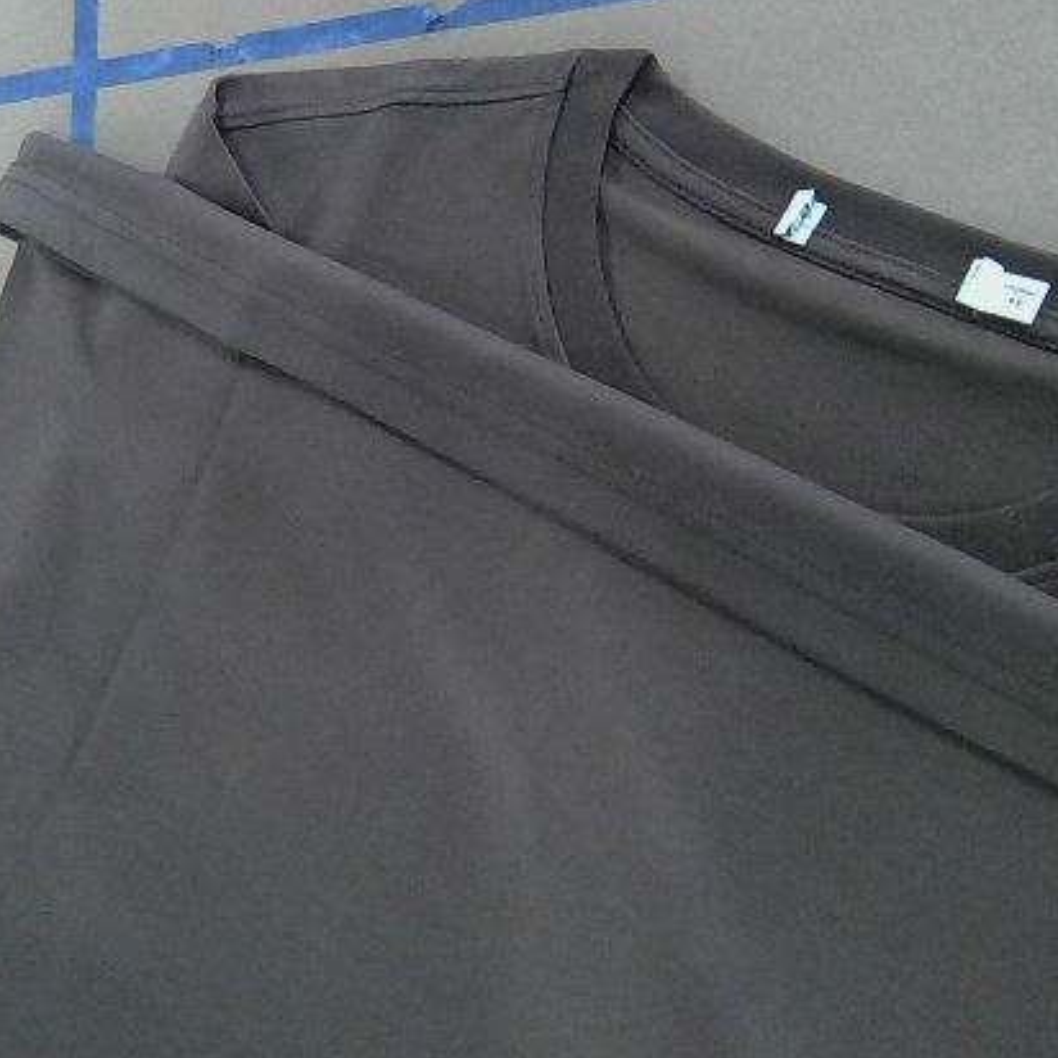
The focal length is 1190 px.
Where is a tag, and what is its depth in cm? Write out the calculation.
Pixel: (995, 291)
Edge pixels: (967, 277), (1038, 307)
Span in the image = sqrt((1038 - 967)^2 + (307 - 277)^2) = 77 px
Physical span ≈ 1.9 cm
Depth = focal length * physical span / span in the image = 1190 * 1.9 / 77 = 29.4 cm
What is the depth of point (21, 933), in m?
0.37
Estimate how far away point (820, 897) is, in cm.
30.2
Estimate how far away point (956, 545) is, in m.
0.30
